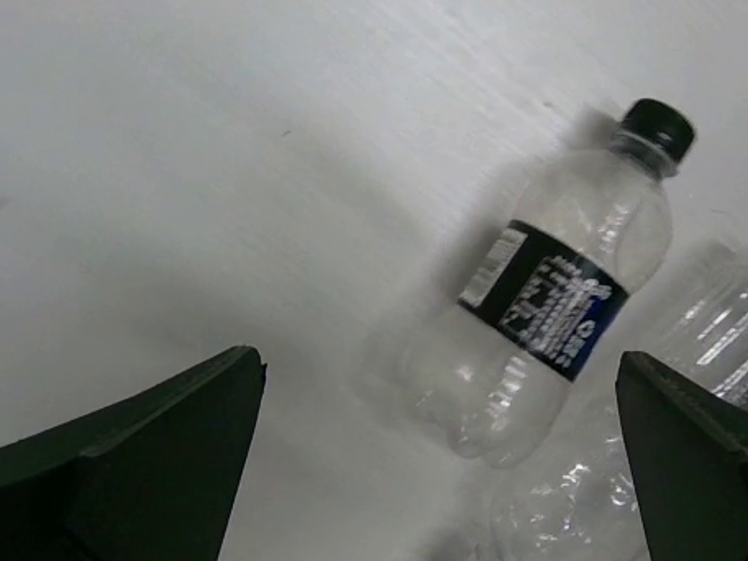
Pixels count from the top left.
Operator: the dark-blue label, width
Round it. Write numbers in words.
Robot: Five centimetres
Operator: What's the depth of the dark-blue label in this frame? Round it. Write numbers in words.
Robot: Twenty-three centimetres
